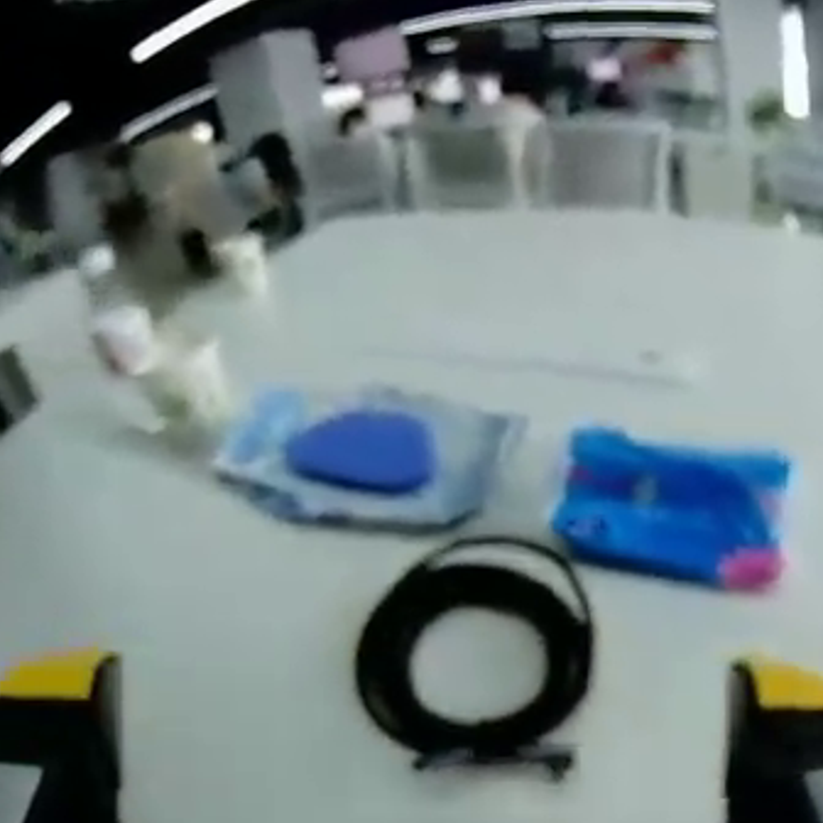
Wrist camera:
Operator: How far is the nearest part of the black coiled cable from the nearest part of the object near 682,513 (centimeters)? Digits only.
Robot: 1.3
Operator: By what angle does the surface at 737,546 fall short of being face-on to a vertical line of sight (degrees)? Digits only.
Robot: 10
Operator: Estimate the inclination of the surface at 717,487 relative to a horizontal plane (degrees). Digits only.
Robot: 46
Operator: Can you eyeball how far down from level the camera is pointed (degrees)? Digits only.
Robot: 32
